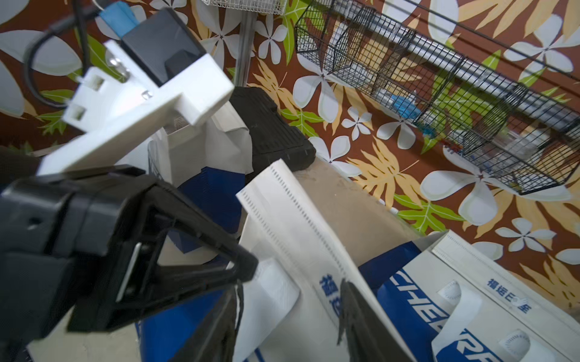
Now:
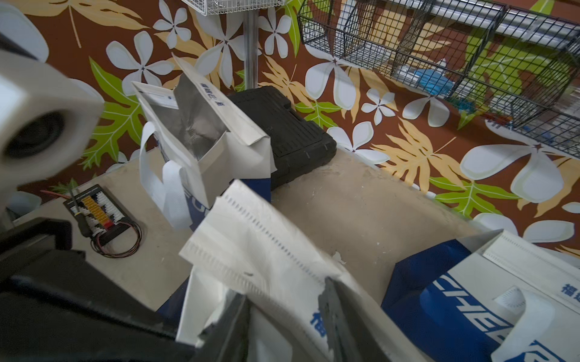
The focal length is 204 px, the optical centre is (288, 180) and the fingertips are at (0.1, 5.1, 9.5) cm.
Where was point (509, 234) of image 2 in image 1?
[453, 235]
